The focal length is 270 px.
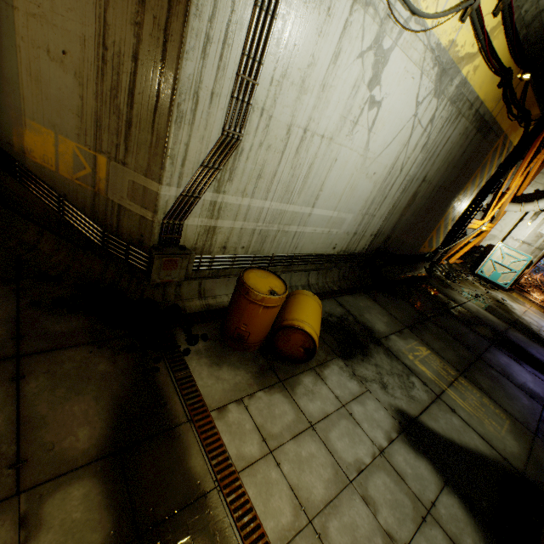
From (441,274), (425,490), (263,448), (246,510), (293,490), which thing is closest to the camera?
(246,510)

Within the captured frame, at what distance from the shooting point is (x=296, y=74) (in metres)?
3.70

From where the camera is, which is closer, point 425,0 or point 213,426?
point 213,426

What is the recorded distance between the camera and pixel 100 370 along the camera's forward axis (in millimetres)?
3387

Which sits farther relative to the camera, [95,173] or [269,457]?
[95,173]

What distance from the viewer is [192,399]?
3.47 m

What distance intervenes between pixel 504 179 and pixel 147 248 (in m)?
13.7

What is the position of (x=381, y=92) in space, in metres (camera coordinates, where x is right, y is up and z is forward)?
(1.90, 3.12, 4.72)

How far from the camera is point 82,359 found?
342 centimetres

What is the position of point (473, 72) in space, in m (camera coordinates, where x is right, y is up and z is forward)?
(4.31, 4.27, 5.83)

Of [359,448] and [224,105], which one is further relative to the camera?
[359,448]

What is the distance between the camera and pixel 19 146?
406 centimetres

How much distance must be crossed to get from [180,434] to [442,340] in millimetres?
7003

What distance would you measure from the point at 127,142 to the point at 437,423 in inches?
255

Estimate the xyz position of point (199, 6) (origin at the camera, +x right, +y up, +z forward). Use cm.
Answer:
(-73, 267, 273)

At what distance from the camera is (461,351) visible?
23.5ft

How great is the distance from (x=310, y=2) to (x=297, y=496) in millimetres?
5739

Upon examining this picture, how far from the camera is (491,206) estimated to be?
491 inches

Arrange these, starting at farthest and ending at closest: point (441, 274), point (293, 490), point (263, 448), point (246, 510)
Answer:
point (441, 274)
point (263, 448)
point (293, 490)
point (246, 510)

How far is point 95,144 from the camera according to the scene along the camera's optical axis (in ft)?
12.0

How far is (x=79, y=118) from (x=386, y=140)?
5.30 meters

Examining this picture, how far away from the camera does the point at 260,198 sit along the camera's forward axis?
463 cm

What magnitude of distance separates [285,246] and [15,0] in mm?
4956
